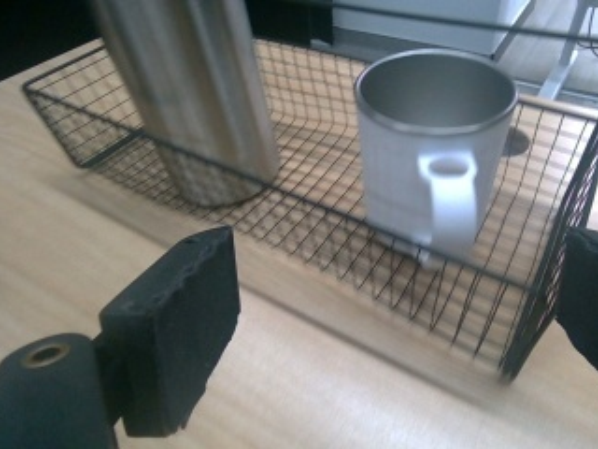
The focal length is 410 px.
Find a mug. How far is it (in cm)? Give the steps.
Position in the image: (436, 96)
Edges: (398, 236), (446, 52)
Size in pixels = sqrt((446 - 398)^2 + (236 - 52)^2) = 190 px
Actual size: about 11.6 cm
Distance = focal length * actual size / size in pixels = 410 * 11.6 / 190 = 25.0 cm
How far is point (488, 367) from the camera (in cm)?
21.7
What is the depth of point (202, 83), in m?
0.243
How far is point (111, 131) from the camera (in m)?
0.390
